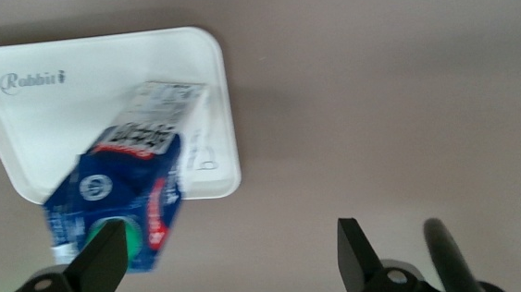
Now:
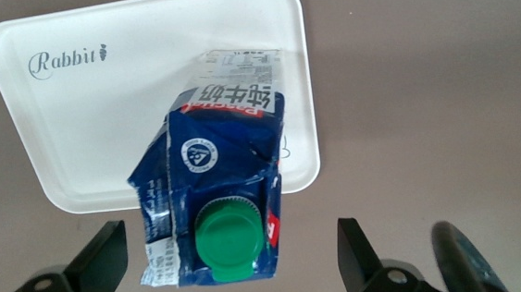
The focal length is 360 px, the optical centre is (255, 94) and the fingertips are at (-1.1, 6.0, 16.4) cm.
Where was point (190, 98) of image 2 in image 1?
[105, 137]
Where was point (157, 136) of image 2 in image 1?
[72, 170]
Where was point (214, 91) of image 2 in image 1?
[127, 130]
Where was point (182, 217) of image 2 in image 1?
[77, 231]
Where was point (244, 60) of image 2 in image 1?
[170, 95]
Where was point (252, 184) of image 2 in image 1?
[129, 210]
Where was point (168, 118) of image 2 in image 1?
[80, 158]
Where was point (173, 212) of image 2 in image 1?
[71, 228]
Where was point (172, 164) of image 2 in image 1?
[74, 195]
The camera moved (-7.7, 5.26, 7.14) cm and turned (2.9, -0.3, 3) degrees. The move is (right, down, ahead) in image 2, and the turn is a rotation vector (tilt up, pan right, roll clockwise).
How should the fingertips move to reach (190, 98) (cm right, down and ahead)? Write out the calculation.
Match in image 1: (105, 137)
Lens distortion: small
With the camera's turn undone = (105, 137) rotated by (-2.9, 0.3, -3) degrees = (109, 163)
Shift in x = 109 - 190 = -81 px
Pixels from centre = 109 - 255 = -146 px
Depth = (focal length * move right - pixels from centre * move ahead) / shift = (360 * (-7.7) - (-146) * 7.14) / (-81) = (-2772 - (-1042.44)) / (-81) = -1729.56 / (-81) = 21.4 cm
Right of the camera = (x - centre x) * depth / focal length = (190 - 255) * 21.4 / 360 = -3.9 cm
Down from the camera = (y - centre y) * depth / focal length = (98 - 94) * 21.4 / 360 = 0.2 cm
From the fingertips = (right, down, depth) - fingertips = (-3.9, 0.2, 21.4) - (-1.1, 6.0, 16.4) = (-2.8, -5.8, 5.0) cm
Between the fingers? no
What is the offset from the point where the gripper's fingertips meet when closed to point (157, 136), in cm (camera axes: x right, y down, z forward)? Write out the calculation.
Match in image 1: (72, 170)
Lens distortion: small
With the camera's turn undone = (72, 170) rotated by (-2.9, 0.3, -3) degrees = (77, 199)
Shift in x = 77 - 157 = -80 px
Pixels from centre = 77 - 255 = -178 px
Depth = (focal length * move right - pixels from centre * move ahead) / shift = (360 * (-7.7) - (-178) * 7.14) / (-80) = (-2772 - (-1270.92)) / (-80) = -1501.08 / (-80) = 18.8 cm
Right of the camera = (x - centre x) * depth / focal length = (157 - 255) * 18.8 / 360 = -5.1 cm
Down from the camera = (y - centre y) * depth / focal length = (136 - 94) * 18.8 / 360 = 2.2 cm
From the fingertips = (right, down, depth) - fingertips = (-5.1, 2.2, 18.8) - (-1.1, 6.0, 16.4) = (-4.0, -3.8, 2.4) cm
Between the fingers? no
